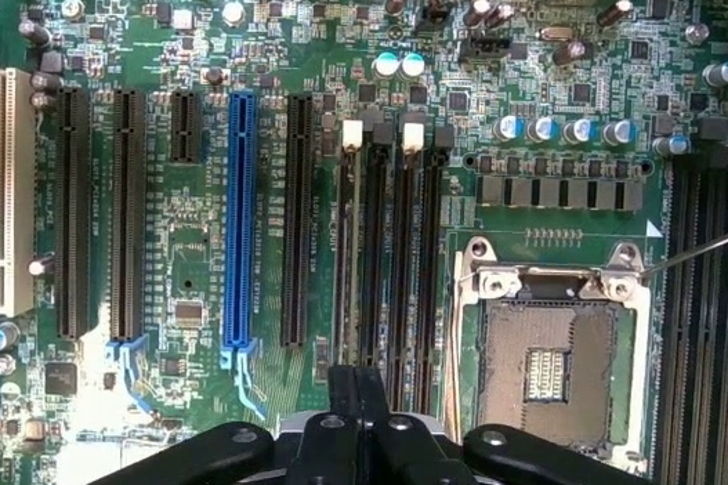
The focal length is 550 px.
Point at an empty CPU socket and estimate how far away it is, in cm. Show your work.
Position in the image: (547, 369)
Edge pixels: (482, 369), (609, 376)
Span in pixels = sqrt((609 - 482)^2 + (376 - 369)^2) = 127 px
Actual span: about 4.9 cm
Distance from the camera = focal length * actual span / span in pixels = 550 * 4.9 / 127 = 21.2 cm
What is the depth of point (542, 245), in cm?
20.2
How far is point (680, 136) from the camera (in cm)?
19.7
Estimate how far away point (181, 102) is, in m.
0.19
